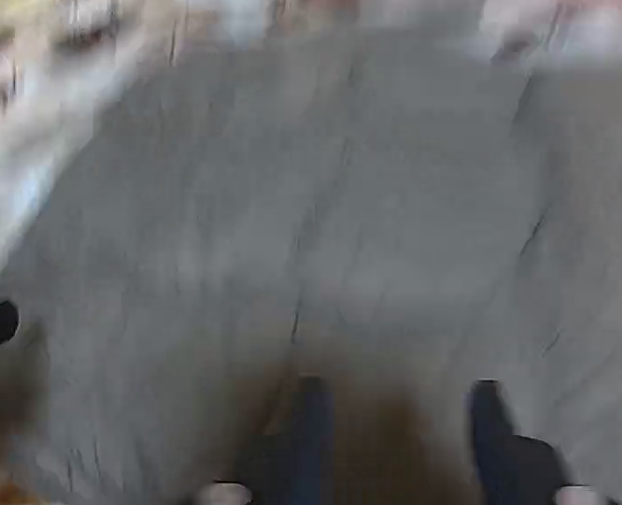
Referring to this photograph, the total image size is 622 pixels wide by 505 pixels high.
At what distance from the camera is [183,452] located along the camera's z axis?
19.6cm

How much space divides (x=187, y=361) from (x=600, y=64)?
303 mm

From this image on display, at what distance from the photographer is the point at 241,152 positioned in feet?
0.943

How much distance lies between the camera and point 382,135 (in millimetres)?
288

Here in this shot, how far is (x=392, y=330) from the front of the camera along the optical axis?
21.9 centimetres

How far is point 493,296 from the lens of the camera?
0.225m

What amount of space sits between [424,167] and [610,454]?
166 mm

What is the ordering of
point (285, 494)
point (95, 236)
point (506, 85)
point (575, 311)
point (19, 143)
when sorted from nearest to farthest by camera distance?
point (285, 494)
point (575, 311)
point (95, 236)
point (506, 85)
point (19, 143)

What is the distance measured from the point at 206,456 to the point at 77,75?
508mm

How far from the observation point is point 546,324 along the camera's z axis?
0.213 meters

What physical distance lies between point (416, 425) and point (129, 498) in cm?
11.4

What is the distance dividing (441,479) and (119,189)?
21.2 cm

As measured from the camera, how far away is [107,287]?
0.243 m

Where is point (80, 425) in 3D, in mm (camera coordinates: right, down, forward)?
(-98, 71, 205)

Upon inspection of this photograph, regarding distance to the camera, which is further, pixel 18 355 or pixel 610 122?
pixel 610 122

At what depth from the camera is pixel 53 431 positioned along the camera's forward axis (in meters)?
0.204

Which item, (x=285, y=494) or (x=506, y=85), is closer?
(x=285, y=494)

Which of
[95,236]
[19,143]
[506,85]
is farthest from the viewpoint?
[19,143]

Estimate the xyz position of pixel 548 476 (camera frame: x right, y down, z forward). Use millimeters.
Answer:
(38, 37, 78)

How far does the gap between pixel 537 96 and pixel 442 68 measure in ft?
0.202

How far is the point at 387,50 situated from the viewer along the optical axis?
0.333m

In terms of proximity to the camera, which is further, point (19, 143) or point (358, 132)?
point (19, 143)

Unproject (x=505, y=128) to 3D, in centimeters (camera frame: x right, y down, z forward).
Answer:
(10.7, -7.0, 28.3)
